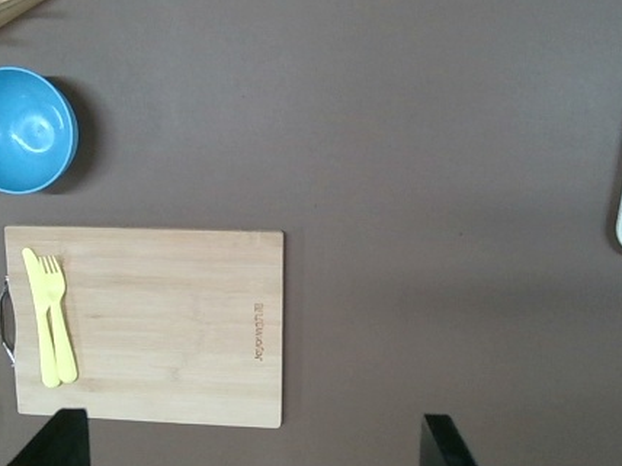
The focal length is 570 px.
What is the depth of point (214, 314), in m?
0.66
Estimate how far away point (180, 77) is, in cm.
63.2
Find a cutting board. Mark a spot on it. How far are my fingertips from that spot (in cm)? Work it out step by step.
Where the fingertips would meet: at (255, 445), depth: about 16.4 cm
Cutting board: at (172, 309), depth: about 66.3 cm
Forward = object depth - fingertip depth = 66.3 - 16.4 = 49.9 cm
Right of the fingertips: about -12.9 cm
Down from the fingertips: about 2.9 cm
Distance = sqrt(forward^2 + right^2 + down^2) = sqrt(49.9^2 + (-12.9)^2 + 2.9^2) = 51.6 cm
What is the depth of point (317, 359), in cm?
67.2
